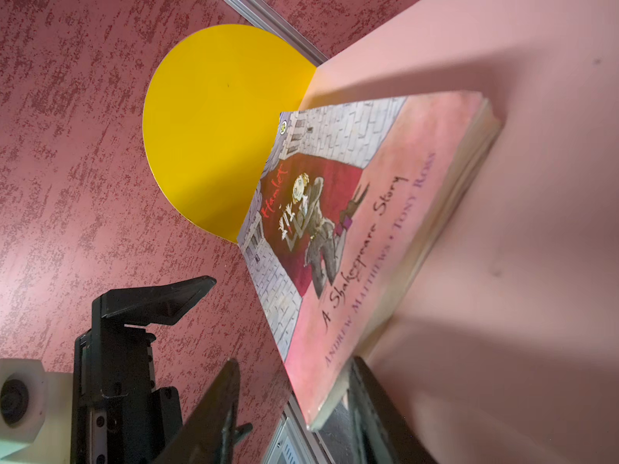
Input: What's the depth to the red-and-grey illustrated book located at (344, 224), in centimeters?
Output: Roughly 12.8 cm.
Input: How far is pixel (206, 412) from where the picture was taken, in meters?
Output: It's about 0.067 m away.
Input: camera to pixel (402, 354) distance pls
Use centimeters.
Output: Close to 9.3 cm.
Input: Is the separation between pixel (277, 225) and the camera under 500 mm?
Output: yes
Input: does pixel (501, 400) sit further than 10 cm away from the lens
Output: no
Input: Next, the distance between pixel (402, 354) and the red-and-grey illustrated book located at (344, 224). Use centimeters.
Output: About 5.7 cm.
